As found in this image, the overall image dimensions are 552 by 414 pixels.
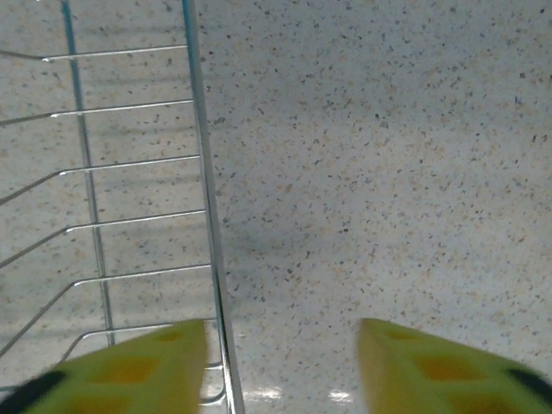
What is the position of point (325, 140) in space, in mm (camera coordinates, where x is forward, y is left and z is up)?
(208, -30, 43)

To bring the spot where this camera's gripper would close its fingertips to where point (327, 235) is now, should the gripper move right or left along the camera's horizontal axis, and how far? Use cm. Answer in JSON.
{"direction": "right", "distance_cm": 3.0}

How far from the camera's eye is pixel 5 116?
0.205 metres

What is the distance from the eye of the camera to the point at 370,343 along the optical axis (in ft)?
0.269

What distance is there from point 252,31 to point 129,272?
16.7 centimetres

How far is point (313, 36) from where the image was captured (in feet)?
0.669

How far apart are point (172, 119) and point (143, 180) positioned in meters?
0.042

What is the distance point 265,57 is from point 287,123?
1.67 inches

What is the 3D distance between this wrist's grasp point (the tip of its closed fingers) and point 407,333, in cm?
3.3

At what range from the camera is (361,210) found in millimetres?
210

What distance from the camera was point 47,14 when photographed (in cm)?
20.1

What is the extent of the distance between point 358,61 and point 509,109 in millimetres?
99

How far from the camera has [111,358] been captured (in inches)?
2.78

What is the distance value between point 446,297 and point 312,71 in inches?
6.49

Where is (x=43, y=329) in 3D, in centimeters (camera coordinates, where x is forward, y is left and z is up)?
(21.3, 14.9, -7.6)

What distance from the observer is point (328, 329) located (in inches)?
8.45

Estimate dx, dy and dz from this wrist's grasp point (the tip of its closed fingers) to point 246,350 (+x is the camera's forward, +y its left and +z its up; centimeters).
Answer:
(12.2, 2.1, -5.5)

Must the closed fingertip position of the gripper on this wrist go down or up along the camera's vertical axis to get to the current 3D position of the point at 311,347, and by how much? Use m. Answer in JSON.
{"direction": "down", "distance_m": 0.053}

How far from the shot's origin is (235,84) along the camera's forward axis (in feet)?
0.673

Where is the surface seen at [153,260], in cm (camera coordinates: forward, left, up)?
(21.1, 7.8, -3.2)

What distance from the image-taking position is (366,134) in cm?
20.8

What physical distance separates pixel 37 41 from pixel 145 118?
0.260 feet
